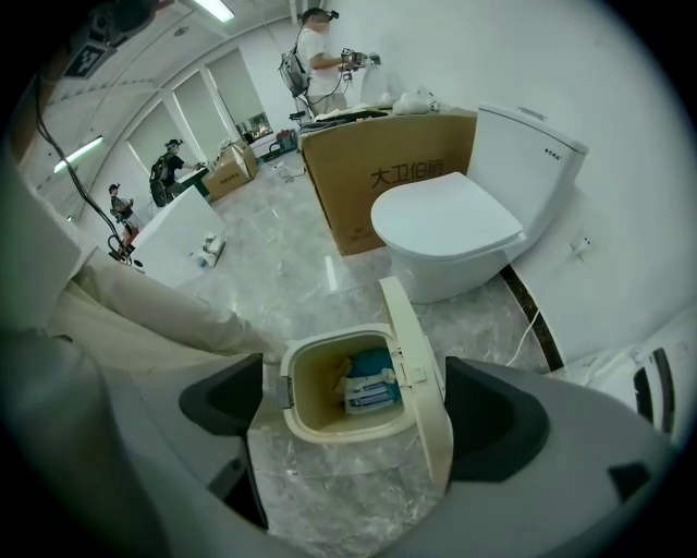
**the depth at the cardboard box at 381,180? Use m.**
I'd estimate 0.602 m.

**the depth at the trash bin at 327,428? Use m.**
I'd estimate 0.299 m.

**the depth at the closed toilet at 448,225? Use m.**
I'd estimate 0.398 m.

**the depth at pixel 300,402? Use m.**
I'd estimate 0.291 m.

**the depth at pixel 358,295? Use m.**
I'd estimate 0.798 m.

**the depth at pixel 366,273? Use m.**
I'd estimate 0.858 m.

